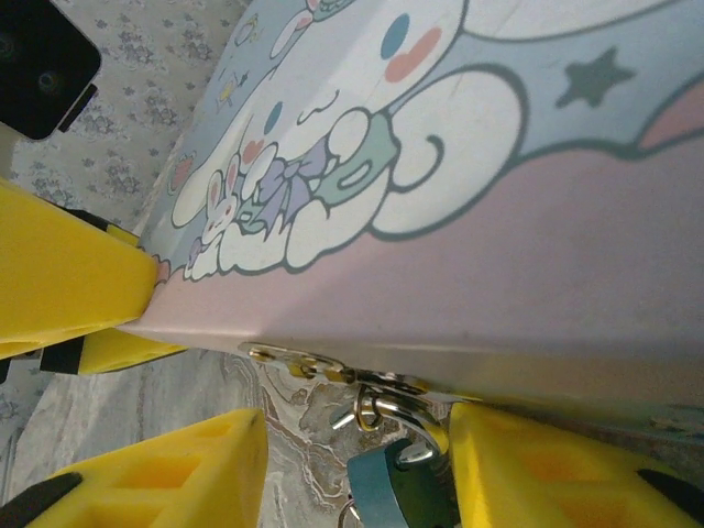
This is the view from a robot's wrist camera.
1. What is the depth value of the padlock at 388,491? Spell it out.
ten centimetres
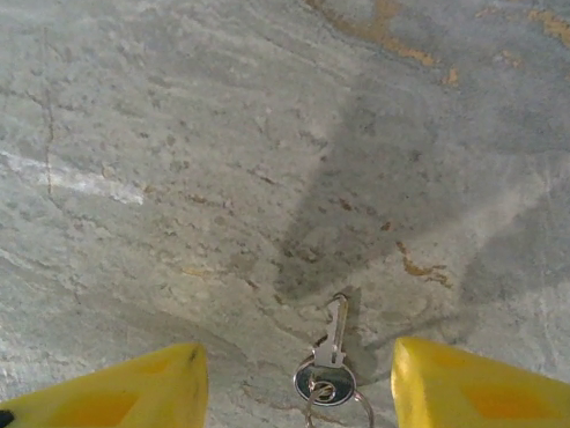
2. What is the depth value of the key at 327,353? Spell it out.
ten centimetres
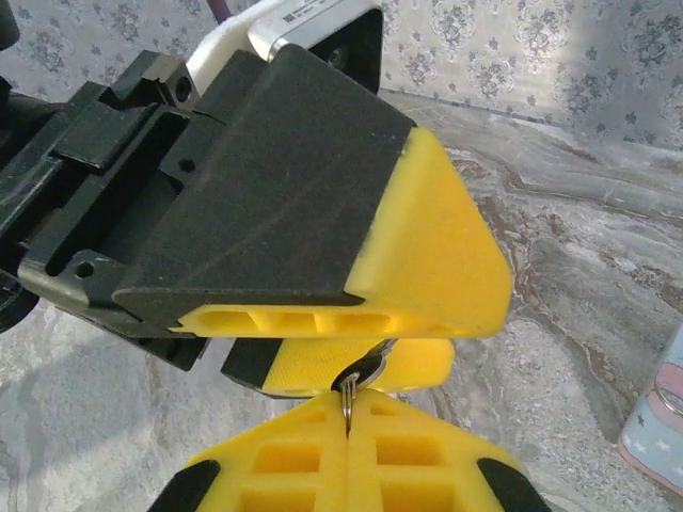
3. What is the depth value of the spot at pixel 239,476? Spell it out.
six centimetres
